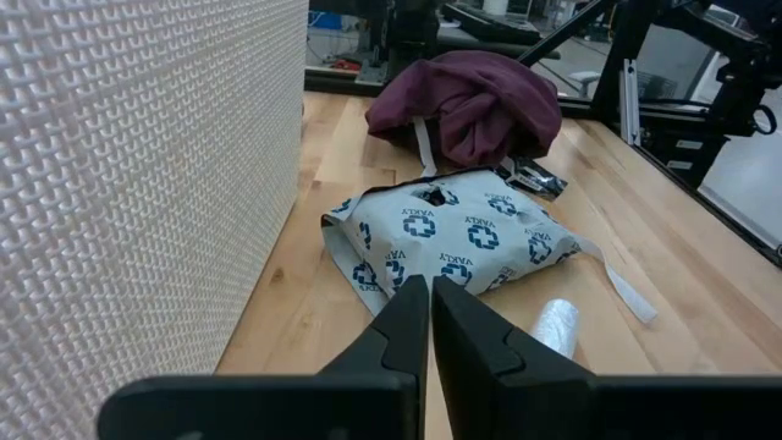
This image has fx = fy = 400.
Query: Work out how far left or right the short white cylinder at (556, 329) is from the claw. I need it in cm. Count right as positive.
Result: 9.8
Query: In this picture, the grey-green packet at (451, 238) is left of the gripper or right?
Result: right
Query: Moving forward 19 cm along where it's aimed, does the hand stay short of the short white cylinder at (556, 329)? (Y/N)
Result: N
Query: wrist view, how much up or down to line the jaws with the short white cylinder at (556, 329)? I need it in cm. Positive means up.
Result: -10.0
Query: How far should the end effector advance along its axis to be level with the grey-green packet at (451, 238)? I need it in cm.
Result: 18.0
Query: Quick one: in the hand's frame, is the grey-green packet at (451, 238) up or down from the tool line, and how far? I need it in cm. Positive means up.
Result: -5.6
